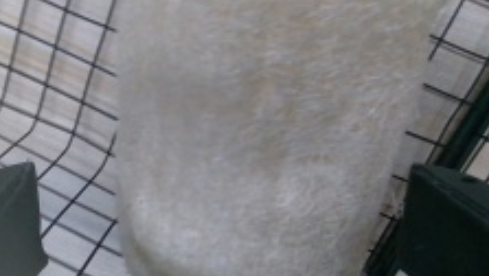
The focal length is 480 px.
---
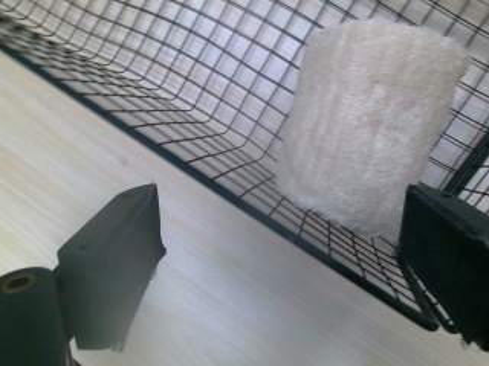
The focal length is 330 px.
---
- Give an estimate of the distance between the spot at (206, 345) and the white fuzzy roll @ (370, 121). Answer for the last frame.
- 17.6 centimetres
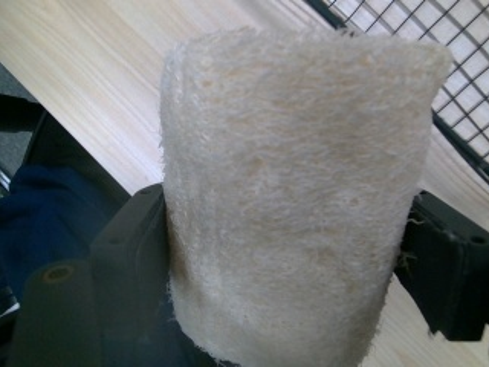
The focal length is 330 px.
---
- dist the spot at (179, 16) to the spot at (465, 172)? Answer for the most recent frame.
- roughly 21.6 centimetres
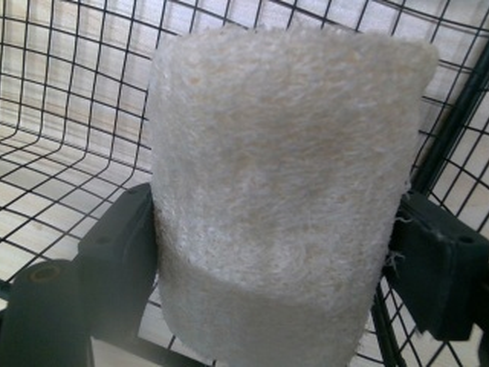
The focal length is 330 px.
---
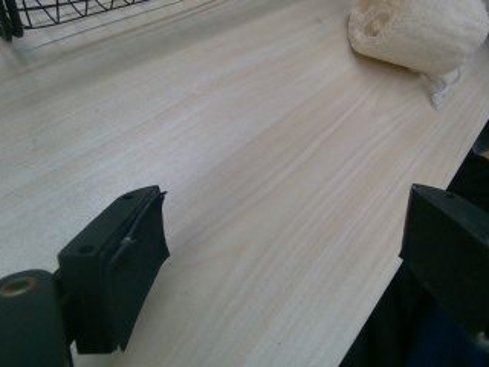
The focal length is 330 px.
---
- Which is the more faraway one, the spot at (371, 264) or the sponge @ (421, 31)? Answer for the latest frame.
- The sponge @ (421, 31) is further away.
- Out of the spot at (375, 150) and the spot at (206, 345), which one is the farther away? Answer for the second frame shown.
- I'd go with the spot at (206, 345).
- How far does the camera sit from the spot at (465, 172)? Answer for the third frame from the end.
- Around 20.0 centimetres.
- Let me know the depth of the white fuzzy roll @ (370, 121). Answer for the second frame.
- 12.2 centimetres, roughly.
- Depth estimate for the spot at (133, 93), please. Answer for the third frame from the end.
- Estimated at 26.2 centimetres.
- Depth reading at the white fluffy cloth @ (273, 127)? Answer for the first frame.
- About 8.5 centimetres.
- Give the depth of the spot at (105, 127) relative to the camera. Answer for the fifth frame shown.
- 15.2 centimetres from the camera.
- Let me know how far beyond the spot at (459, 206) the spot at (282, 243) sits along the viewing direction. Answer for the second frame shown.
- Around 11.9 centimetres deeper.
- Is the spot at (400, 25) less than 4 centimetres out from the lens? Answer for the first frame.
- No
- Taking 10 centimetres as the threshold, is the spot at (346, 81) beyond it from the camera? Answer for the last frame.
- Yes
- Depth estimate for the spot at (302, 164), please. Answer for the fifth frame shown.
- I'd say 18.7 centimetres.
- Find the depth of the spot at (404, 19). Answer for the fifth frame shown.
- It's roughly 21.2 centimetres from the lens.
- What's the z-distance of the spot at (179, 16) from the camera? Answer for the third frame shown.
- The spot at (179, 16) sits about 23.5 centimetres away.
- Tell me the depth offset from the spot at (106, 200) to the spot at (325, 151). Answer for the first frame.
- Close to -6.5 centimetres.
